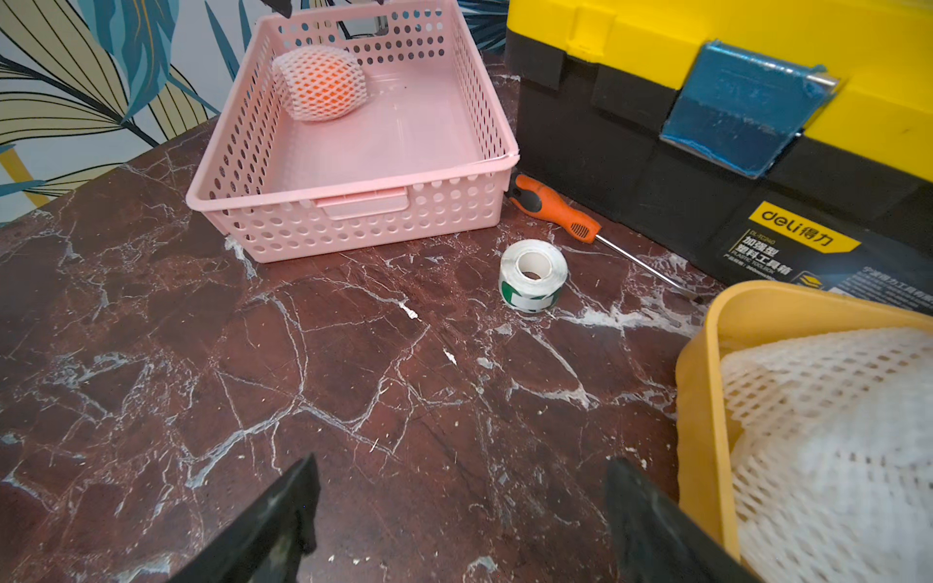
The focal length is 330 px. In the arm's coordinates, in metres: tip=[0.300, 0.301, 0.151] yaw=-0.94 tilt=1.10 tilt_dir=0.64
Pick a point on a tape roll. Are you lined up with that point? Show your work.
Tape roll: at (529, 294)
Where the gripper would land if lowered straight down: (461, 512)
Gap right in the image: about 0.053 m
Gap up in the image: about 0.133 m
Image right, in the arm's axes = (cos(yaw), sin(yaw)) = (cos(-0.94), sin(-0.94)) = (0.590, -0.808)
Image up, in the arm's axes = (-sin(yaw), cos(yaw)) = (0.808, 0.590)
Move = gap right * image right + gap up * image up = 0.053 * (0.590, -0.808) + 0.133 * (0.808, 0.590) = (0.139, 0.036) m
Target = tip + move = (0.300, 0.301) + (0.139, 0.036) = (0.439, 0.337) m
Length of the move = sqrt(0.139^2 + 0.036^2) = 0.144 m
Lined up (within 0.02 m)? 0.144 >= 0.02, so no
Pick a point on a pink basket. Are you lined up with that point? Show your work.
Pink basket: at (335, 209)
Where the gripper would land if lowered straight down: (461, 512)
Gap right in the image: about -0.100 m
Gap up in the image: about 0.185 m
Image right, in the arm's axes = (cos(yaw), sin(yaw)) = (cos(-0.94), sin(-0.94)) = (0.590, -0.808)
Image up, in the arm's axes = (-sin(yaw), cos(yaw)) = (0.808, 0.590)
Move = gap right * image right + gap up * image up = -0.100 * (0.590, -0.808) + 0.185 * (0.808, 0.590) = (0.090, 0.190) m
Target = tip + move = (0.300, 0.301) + (0.090, 0.190) = (0.390, 0.491) m
Length of the move = sqrt(0.090^2 + 0.190^2) = 0.210 m
Lined up (within 0.02 m)? 0.210 >= 0.02, so no
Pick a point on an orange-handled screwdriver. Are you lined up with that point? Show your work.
Orange-handled screwdriver: at (536, 199)
Where the gripper would land if lowered straight down: (461, 512)
Gap right in the image: about 0.070 m
Gap up in the image: about 0.234 m
Image right, in the arm's axes = (cos(yaw), sin(yaw)) = (cos(-0.94), sin(-0.94)) = (0.590, -0.808)
Image up, in the arm's axes = (-sin(yaw), cos(yaw)) = (0.808, 0.590)
Move = gap right * image right + gap up * image up = 0.070 * (0.590, -0.808) + 0.234 * (0.808, 0.590) = (0.230, 0.081) m
Target = tip + move = (0.300, 0.301) + (0.230, 0.081) = (0.530, 0.382) m
Length of the move = sqrt(0.230^2 + 0.081^2) = 0.244 m
Lined up (within 0.02 m)? 0.244 >= 0.02, so no
